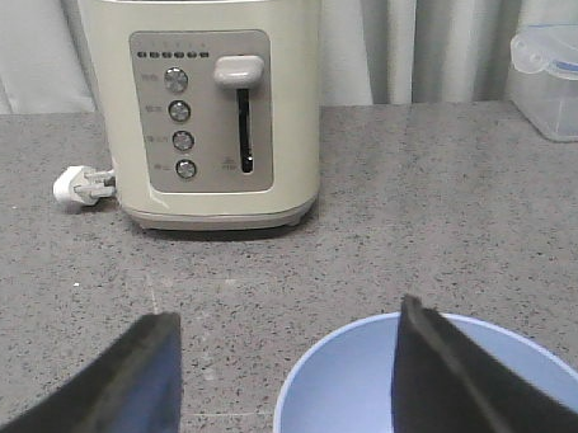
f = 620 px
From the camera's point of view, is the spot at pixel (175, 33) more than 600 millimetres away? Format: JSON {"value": false}
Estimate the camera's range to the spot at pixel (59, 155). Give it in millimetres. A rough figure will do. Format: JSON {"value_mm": 574}
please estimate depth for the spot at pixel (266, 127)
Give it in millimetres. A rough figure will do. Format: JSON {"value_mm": 398}
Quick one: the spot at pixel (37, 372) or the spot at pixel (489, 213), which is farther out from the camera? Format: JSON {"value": "spot at pixel (489, 213)"}
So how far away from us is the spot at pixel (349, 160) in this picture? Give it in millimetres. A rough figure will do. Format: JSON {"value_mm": 556}
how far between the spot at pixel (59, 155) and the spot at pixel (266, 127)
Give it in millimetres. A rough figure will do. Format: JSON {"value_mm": 264}
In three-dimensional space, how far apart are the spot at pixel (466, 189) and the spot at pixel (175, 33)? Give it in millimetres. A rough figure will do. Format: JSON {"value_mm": 269}
